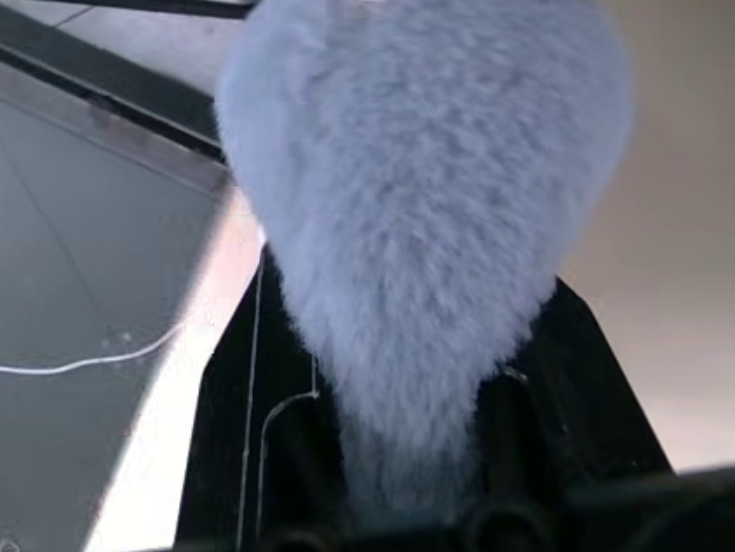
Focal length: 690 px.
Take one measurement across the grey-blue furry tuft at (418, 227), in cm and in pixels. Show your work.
Physical size ≈ 3.6 cm
Opposite edges: (225, 145), (552, 284)
Size in pixels = √((552 − 225)² + (284 − 145)²) = 355 px
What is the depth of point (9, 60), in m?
0.90
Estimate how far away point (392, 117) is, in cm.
6.4
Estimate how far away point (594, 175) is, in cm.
6.6
